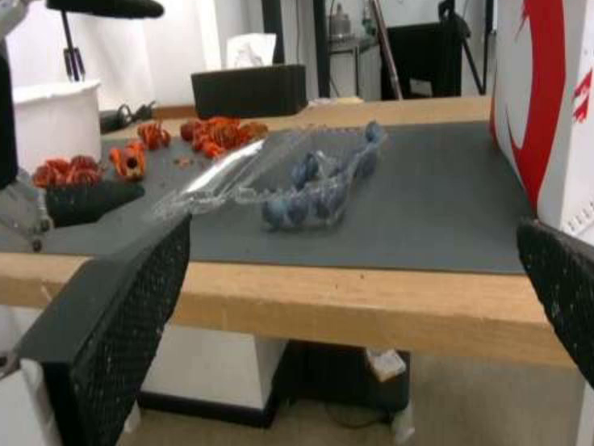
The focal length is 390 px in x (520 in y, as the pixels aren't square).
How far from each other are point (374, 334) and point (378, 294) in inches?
0.73

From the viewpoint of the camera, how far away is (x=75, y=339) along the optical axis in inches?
2.86

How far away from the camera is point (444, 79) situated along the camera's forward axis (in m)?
2.23

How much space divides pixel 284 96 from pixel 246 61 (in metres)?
0.12

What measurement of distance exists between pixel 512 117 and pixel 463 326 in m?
0.18

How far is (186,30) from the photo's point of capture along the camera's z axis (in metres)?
0.90

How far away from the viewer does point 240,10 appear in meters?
1.01

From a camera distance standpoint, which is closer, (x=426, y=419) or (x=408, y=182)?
(x=408, y=182)

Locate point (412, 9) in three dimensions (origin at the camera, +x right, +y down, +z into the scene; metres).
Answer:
(0.770, -1.061, 2.534)

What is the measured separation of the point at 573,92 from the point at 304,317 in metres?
0.18

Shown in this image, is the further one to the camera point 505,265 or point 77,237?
point 77,237

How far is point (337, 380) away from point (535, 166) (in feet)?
3.54

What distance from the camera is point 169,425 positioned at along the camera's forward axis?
1304 mm

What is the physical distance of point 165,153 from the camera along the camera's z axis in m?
0.62

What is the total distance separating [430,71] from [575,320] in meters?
2.66

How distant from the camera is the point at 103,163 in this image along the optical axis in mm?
605

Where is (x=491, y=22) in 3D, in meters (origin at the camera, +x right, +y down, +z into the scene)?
(1.159, -0.897, 2.246)

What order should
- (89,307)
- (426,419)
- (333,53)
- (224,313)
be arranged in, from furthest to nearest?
(333,53) > (426,419) > (224,313) > (89,307)

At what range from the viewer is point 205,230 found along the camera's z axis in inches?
13.80

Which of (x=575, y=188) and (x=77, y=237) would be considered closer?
(x=575, y=188)

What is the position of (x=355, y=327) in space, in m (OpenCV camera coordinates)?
(0.035, 0.047, 0.233)

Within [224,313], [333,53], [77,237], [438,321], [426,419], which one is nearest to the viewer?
[438,321]

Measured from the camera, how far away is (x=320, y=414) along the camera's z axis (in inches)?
49.25
